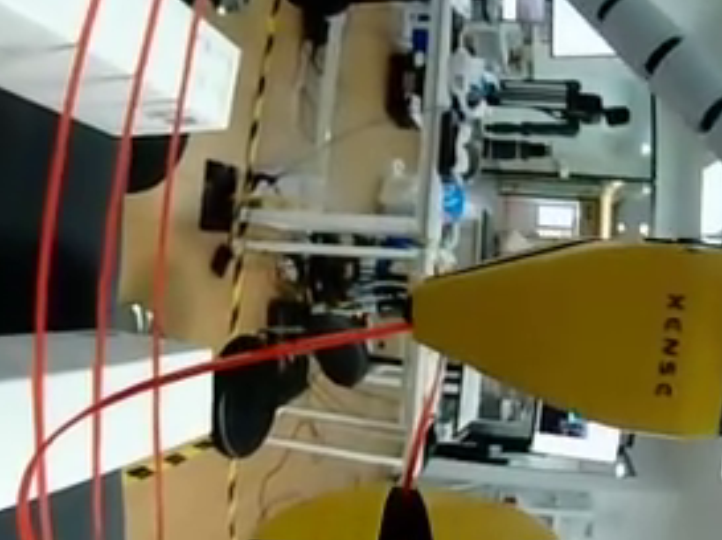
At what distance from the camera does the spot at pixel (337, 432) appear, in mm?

Roughly 3340 mm.

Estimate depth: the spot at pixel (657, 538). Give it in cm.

Roughly 385 cm.

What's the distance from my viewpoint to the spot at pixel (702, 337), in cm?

Roughly 6 cm.

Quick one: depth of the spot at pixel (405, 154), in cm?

Roughly 432 cm.

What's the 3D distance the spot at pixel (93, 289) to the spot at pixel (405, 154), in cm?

Roughly 407 cm.

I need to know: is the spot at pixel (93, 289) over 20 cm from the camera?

Yes.

